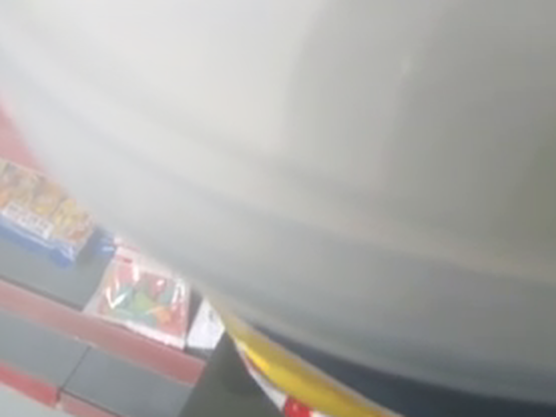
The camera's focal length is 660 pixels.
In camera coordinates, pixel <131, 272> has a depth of 774 mm.
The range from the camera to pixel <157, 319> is 747 mm.
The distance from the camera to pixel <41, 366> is 1222 mm.
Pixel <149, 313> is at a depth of 752 mm.
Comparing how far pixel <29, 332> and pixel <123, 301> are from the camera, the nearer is pixel <123, 301>.
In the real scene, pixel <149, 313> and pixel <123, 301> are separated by 35 mm, point to point.
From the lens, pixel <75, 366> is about 1206 mm away.
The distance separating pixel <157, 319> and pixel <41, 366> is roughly 570 mm.
